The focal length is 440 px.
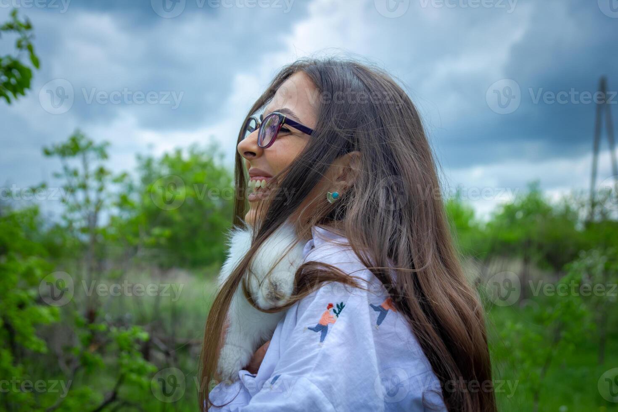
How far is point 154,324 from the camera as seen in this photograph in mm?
5262

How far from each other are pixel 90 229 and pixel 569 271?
15.5ft

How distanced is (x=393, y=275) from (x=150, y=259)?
22.5 feet

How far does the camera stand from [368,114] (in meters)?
1.58

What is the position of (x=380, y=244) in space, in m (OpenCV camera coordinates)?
(0.21, 0.11, 1.30)

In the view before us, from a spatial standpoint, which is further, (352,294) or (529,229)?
(529,229)

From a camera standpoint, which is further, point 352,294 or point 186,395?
point 186,395

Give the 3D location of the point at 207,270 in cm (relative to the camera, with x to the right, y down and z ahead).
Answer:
(-195, 123, 841)

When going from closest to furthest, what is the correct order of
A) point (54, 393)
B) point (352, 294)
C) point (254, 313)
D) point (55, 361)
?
point (352, 294)
point (254, 313)
point (54, 393)
point (55, 361)

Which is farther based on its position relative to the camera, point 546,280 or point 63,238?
point 546,280

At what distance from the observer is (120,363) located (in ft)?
11.2

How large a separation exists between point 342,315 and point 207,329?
0.58m

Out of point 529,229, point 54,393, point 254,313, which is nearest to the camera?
point 254,313

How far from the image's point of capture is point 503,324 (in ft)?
22.2

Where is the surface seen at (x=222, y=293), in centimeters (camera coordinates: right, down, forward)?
(-28, 28, 142)

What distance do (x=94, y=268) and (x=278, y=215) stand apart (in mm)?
3800

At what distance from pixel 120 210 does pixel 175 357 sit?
5.14ft

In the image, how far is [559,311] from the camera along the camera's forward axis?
3924 millimetres

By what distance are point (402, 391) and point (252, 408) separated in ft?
1.28

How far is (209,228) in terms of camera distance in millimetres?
14117

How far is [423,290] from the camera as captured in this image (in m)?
1.31

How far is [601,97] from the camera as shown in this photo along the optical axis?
9688 mm

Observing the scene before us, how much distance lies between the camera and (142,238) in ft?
13.2
